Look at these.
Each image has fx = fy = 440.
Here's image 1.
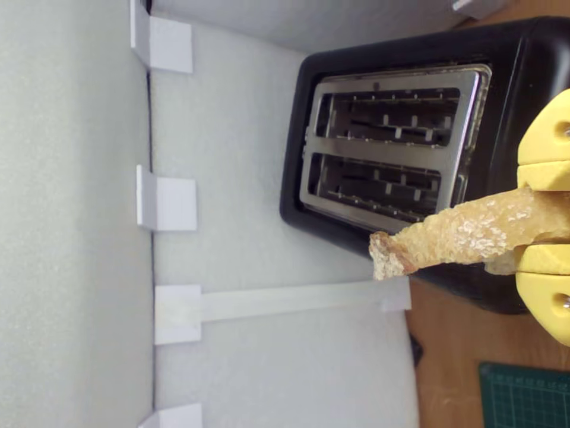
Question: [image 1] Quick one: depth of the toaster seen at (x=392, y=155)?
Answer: 46.6 cm

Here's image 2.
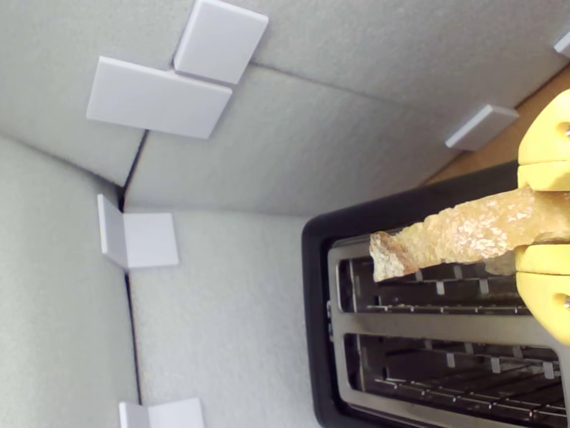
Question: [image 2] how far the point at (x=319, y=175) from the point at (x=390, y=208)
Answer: 22.5 cm

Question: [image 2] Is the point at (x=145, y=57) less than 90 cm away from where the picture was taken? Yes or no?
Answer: Yes

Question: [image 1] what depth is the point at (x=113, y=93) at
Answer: 55.0 cm

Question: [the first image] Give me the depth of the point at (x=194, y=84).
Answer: 68.6 cm

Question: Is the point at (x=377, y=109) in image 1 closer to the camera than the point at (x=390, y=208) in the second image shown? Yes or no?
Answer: No

